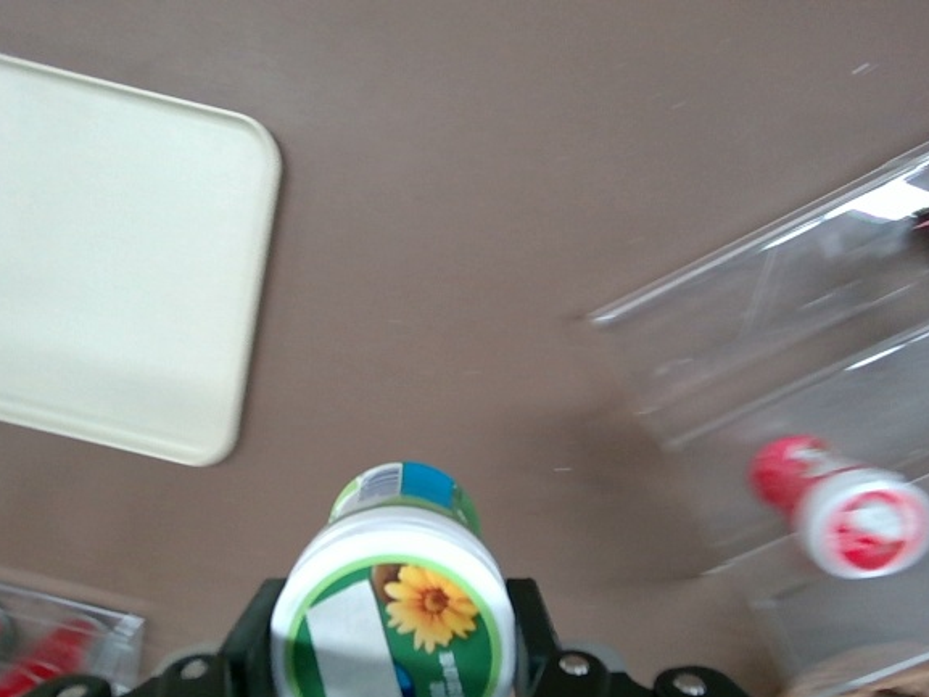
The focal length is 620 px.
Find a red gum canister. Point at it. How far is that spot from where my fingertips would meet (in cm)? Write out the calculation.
Where the fingertips would meet: at (401, 600), depth ≈ 15.5 cm
Red gum canister: at (860, 519), depth ≈ 31.0 cm
Forward = object depth - fingertip depth = 31.0 - 15.5 = 15.5 cm
Right of the fingertips ≈ 22.2 cm
Down from the fingertips ≈ 1.3 cm
Straight-line distance = √(forward² + right² + down²) = √(15.5² + 22.2² + 1.3²) = 27.1 cm
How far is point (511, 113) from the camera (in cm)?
43.7
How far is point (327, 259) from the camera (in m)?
0.464
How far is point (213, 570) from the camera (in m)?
0.523
